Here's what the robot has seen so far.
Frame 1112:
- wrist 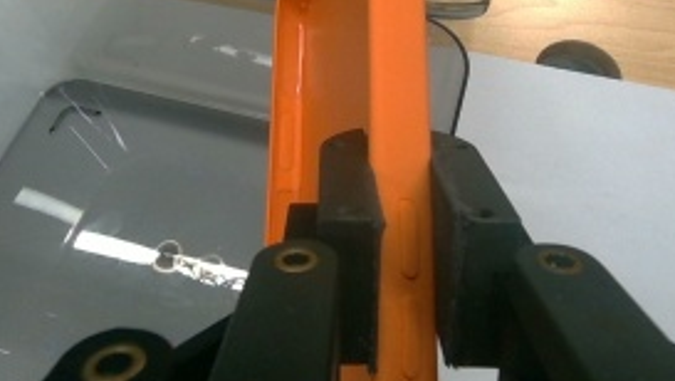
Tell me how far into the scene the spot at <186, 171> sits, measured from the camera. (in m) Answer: 0.277
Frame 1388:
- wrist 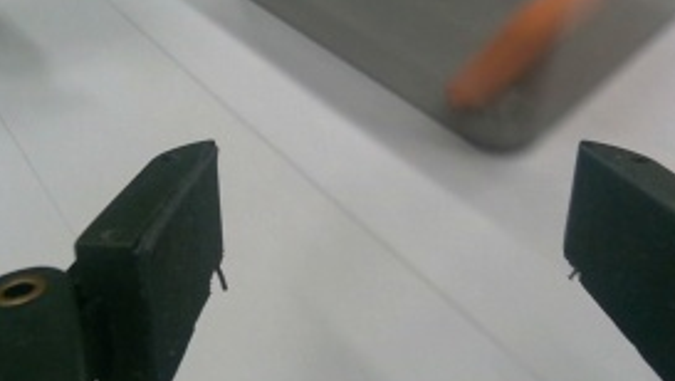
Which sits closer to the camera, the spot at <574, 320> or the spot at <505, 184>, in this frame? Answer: spot at <574, 320>
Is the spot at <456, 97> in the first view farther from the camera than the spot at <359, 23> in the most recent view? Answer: No
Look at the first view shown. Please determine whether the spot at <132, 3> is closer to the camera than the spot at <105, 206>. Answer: No
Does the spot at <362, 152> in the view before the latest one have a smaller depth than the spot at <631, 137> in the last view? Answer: Yes
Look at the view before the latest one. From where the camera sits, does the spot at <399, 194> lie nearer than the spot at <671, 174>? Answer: Yes
